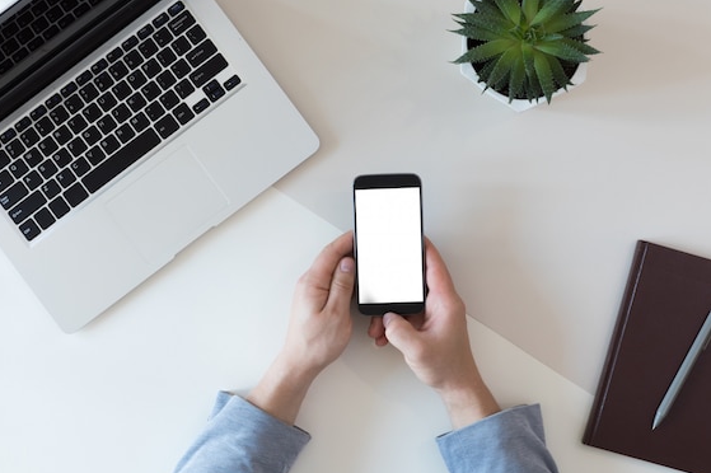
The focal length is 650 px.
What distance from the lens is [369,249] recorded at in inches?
30.1

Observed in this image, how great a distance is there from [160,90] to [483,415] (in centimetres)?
54

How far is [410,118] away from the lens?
0.81 metres

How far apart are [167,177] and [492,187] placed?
15.5 inches

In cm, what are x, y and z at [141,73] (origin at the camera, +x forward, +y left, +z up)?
(78, 25, 19)

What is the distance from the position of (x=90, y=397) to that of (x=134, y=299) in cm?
13

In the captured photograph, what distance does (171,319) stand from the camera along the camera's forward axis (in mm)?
806

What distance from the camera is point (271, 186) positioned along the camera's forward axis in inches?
31.7

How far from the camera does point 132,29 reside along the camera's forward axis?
78 cm

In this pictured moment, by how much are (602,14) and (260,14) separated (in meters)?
0.42

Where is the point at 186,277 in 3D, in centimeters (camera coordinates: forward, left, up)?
(81, 21, -5)

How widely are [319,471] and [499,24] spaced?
0.55 meters

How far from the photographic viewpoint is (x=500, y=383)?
31.4 inches

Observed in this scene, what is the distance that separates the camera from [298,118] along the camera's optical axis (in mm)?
788

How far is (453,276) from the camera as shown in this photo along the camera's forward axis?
80cm

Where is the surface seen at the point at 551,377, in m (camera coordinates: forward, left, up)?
(0.79, -0.24, -0.17)

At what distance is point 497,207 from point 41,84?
0.56 metres

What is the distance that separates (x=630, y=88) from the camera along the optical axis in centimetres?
81
